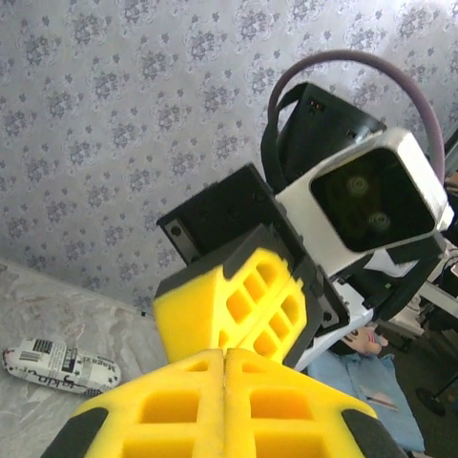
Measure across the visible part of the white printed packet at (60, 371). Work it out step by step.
Physical size ≈ 5.9 cm
Endpoints: (56, 388), (67, 345)
Apparent size = √((67 - 56)² + (388 - 345)²) = 44 px
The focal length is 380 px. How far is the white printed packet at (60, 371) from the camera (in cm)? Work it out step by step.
Distance = focal length · physical size / apparent size = 380 · 5.9 / 44 = 51.0 cm
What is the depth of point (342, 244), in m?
0.178
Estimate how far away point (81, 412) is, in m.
0.062
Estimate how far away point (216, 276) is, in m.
0.133
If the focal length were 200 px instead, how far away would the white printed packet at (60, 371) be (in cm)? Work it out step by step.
Distance = focal length · physical size / apparent size = 200 · 5.9 / 44 = 26.8 cm
